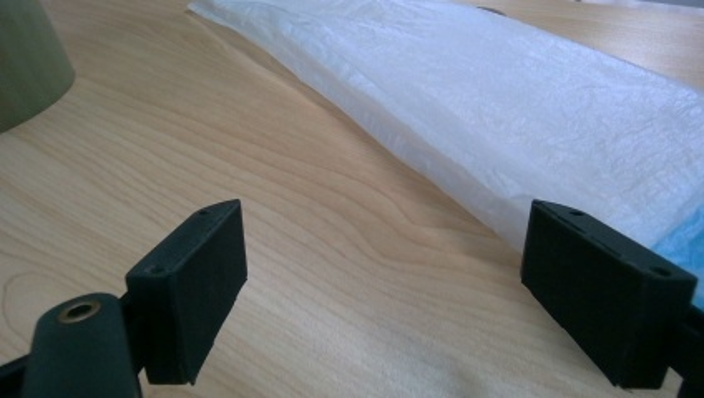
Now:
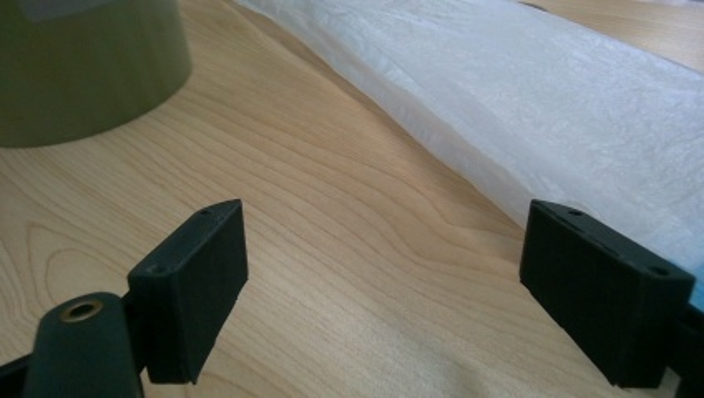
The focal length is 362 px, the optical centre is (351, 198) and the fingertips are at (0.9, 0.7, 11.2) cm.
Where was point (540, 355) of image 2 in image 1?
[503, 347]
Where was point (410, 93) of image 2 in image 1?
[372, 98]
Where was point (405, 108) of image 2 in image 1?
[369, 112]
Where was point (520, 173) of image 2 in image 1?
[477, 170]
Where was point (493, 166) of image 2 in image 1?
[453, 165]
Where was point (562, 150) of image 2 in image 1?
[520, 146]
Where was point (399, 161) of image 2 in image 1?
[363, 165]
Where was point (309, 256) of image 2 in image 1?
[276, 264]
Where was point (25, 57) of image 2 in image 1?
out of view
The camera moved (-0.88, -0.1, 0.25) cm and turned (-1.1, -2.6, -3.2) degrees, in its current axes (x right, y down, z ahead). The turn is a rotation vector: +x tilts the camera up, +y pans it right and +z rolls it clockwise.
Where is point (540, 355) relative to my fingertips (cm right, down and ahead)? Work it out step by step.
Same point in image 1: (503, 347)
Lens distortion: small
Corrected for the turn = (503, 347) rotated by (1.1, 2.6, 3.2) degrees = (513, 351)
Parallax in x = 513 - 540 = -27 px
Pixels from centre = 513 - 351 = 162 px
Depth = (focal length × move right - pixels from centre × move ahead) / parallax = (362 × (-0.88) - 162 × 0.25) / (-27) = (-318.56 - 40.5) / (-27) = -359.06 / (-27) = 13.3 cm
Right of the camera = (x - centre x) × depth / focal length = (540 - 351) × 13.3 / 362 = 6.9 cm
Down from the camera = (y - centre y) × depth / focal length = (355 - 198) × 13.3 / 362 = 5.8 cm
From the fingertips = (right, down, depth) - fingertips = (6.9, 5.8, 13.3) - (0.9, 0.7, 11.2) = (6.0, 5.1, 2.1) cm
Between the fingers? no
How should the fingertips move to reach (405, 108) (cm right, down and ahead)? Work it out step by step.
Same point in image 1: (369, 112)
Lens distortion: small
Corrected for the turn = (369, 112) rotated by (1.1, 2.6, 3.2) degrees = (391, 106)
Parallax in x = 391 - 405 = -14 px
Pixels from centre = 391 - 351 = 40 px
Depth = (focal length × move right - pixels from centre × move ahead) / parallax = (362 × (-0.88) - 40 × 0.25) / (-14) = (-318.56 - 10) / (-14) = -328.56 / (-14) = 23.5 cm
Right of the camera = (x - centre x) × depth / focal length = (405 - 351) × 23.5 / 362 = 3.5 cm
Down from the camera = (y - centre y) × depth / focal length = (108 - 198) × 23.5 / 362 = -5.8 cm
From the fingertips = (right, down, depth) - fingertips = (3.5, -5.8, 23.5) - (0.9, 0.7, 11.2) = (2.6, -6.5, 12.3) cm
Between the fingers? no
